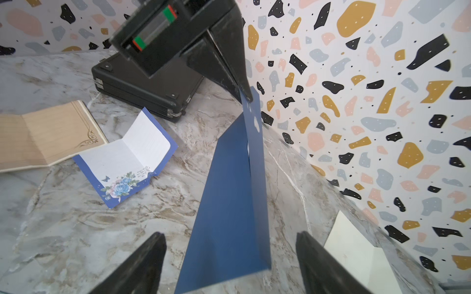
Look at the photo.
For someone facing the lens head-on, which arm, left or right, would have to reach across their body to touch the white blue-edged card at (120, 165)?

left

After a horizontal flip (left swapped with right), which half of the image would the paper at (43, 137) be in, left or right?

right

